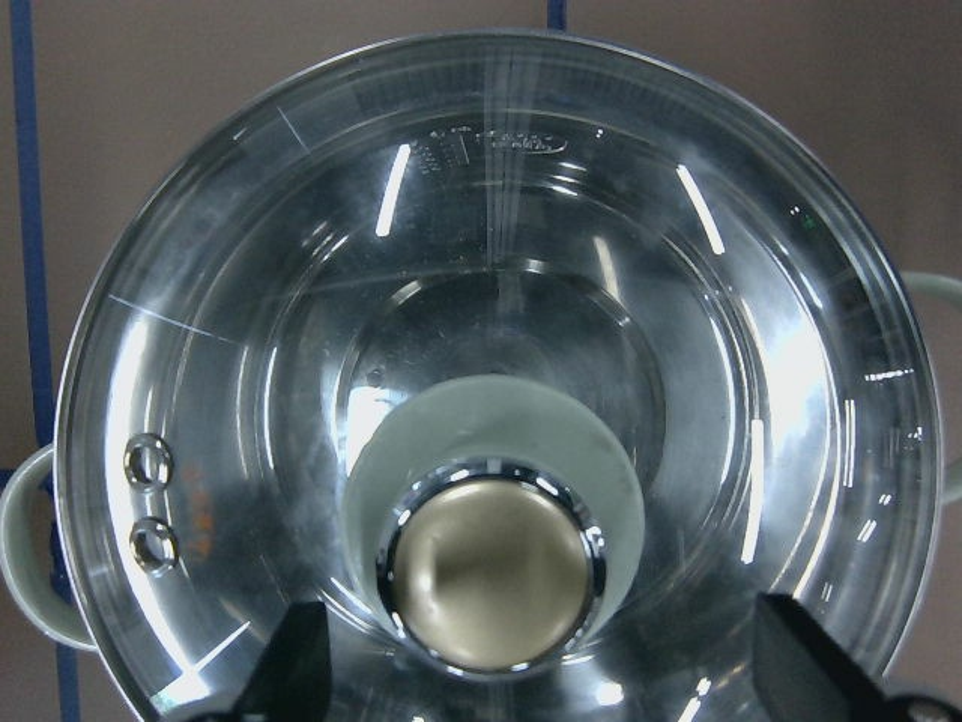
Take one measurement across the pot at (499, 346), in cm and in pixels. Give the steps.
True size ≈ 22.9 cm
Edge pixels: (64, 374), (930, 379)
Apparent size = √((930 - 64)² + (379 - 374)²) = 866 px
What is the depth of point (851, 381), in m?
0.193
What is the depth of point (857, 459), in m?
0.197
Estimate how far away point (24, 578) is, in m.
0.207
